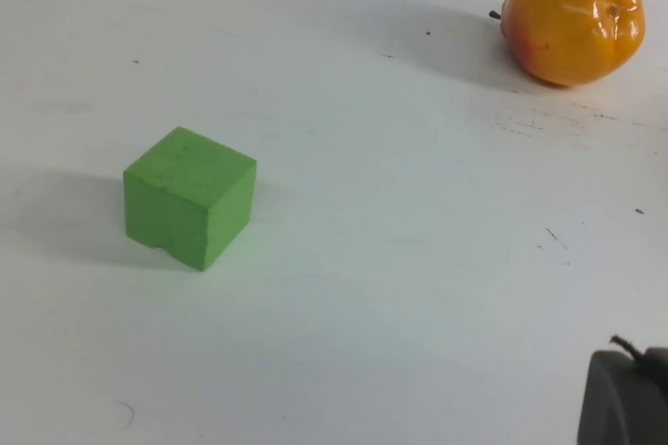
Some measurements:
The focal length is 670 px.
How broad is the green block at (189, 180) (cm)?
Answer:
5.2
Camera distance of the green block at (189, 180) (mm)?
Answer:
241
